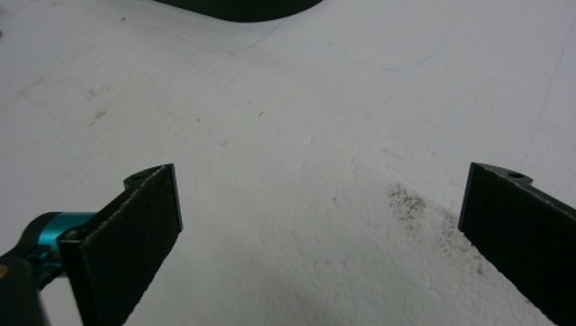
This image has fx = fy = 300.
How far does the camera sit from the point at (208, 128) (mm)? Approx. 198mm.
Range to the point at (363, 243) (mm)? Approx. 140mm.
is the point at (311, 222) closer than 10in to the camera Yes.
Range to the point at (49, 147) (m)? Approx. 0.210m.
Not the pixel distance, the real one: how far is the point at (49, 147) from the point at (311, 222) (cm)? Approx. 19.6cm.
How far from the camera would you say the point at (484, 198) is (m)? Approx. 0.086m.
